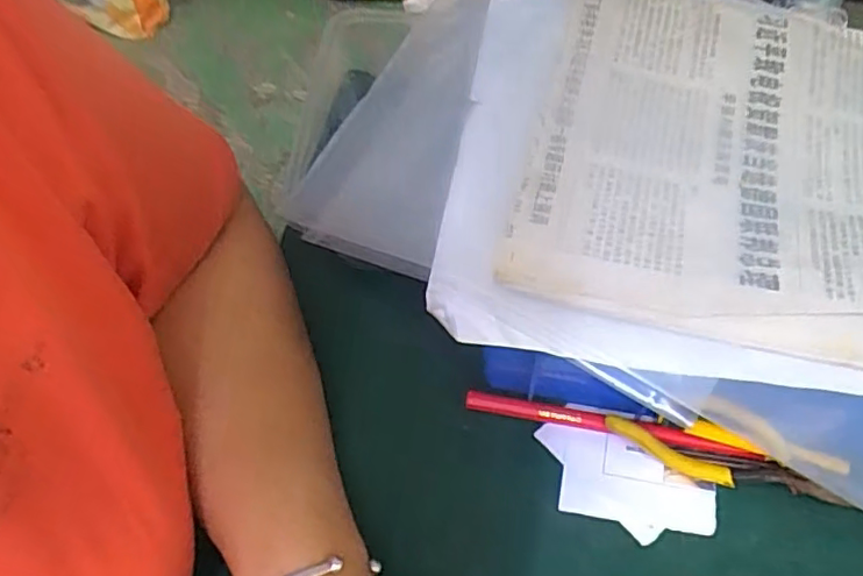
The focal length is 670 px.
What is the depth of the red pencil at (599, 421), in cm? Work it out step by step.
Edge pixels: (465, 400), (760, 455)
Real span across the view ≈ 15.0 cm
Span in pixels = sqrt((760 - 465)^2 + (455 - 400)^2) = 300 px
Distance from the camera = focal length * real span / span in pixels = 670 * 15.0 / 300 = 33.5 cm
